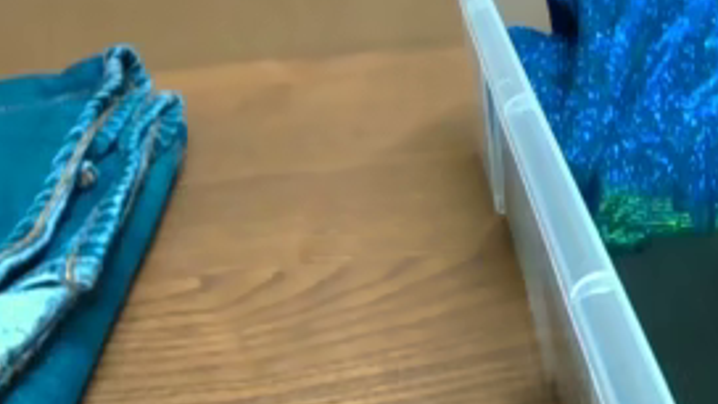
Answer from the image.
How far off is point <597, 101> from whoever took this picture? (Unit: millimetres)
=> 363 mm from the camera.
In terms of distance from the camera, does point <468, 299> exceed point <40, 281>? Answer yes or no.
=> Yes.
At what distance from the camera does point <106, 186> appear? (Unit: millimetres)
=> Roughly 394 mm.
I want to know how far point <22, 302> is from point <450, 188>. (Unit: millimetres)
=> About 224 mm, straight-line.
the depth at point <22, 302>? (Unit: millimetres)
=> Somewhere near 310 mm.
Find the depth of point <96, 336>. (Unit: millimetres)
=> 355 mm.
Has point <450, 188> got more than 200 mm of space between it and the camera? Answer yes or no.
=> Yes.
